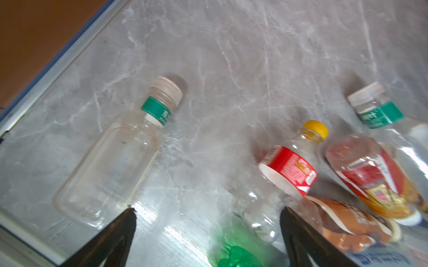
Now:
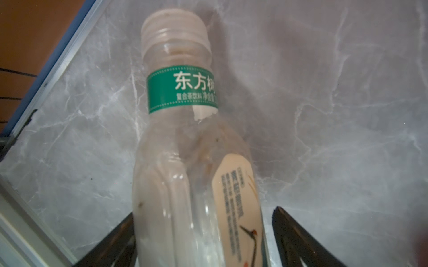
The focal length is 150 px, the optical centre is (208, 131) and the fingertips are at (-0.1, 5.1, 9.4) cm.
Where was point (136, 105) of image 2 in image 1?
[98, 111]
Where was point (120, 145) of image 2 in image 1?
[87, 138]
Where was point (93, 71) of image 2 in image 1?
[66, 95]
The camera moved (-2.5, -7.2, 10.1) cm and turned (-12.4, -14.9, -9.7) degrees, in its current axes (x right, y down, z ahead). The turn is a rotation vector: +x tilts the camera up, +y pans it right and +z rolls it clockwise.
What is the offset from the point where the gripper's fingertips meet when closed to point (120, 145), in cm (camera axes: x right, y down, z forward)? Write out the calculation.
Same point in image 1: (87, 138)
Lens distortion: small
Corrected for the turn = (87, 138) rotated by (12.4, 14.9, 9.7) degrees = (142, 92)
Parallax in y = 92 - 145 = -53 px
Pixels from centre = 92 - 131 = -39 px
Depth = (focal length * move down - pixels from centre * move ahead) / parallax = (150 * (-7.2) - (-39) * 10.1) / (-53) = (-1080 - (-393.9)) / (-53) = -686.1 / (-53) = 12.9 cm
Right of the camera = (x - centre x) * depth / focal length = (120 - 208) * 12.9 / 150 = -7.6 cm
Down from the camera = (y - centre y) * depth / focal length = (145 - 131) * 12.9 / 150 = 1.2 cm
From the fingertips = (right, down, depth) - fingertips = (-7.6, 1.2, 12.9) - (-0.1, 5.1, 9.4) = (-7.5, -3.9, 3.5) cm
If I closed now, would that point be between the fingertips? no
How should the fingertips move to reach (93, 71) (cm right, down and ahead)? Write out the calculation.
Same point in image 1: (66, 95)
Lens distortion: small
Corrected for the turn = (66, 95) rotated by (12.4, 14.9, 9.7) degrees = (127, 50)
Parallax in x = 127 - 93 = 34 px
Pixels from centre = 127 - 208 = -81 px
Depth = (focal length * move right - pixels from centre * move ahead) / parallax = (150 * (-2.5) - (-81) * 10.1) / 34 = (-375 - (-818.1)) / 34 = 443.1 / 34 = 13.0 cm
Right of the camera ~ -10.0 cm
Down from the camera ~ -4.9 cm
From the fingertips = (right, down, depth) - fingertips = (-10.0, -4.9, 13.0) - (-0.1, 5.1, 9.4) = (-9.9, -10.0, 3.6) cm
If I closed now, would that point be between the fingertips? no
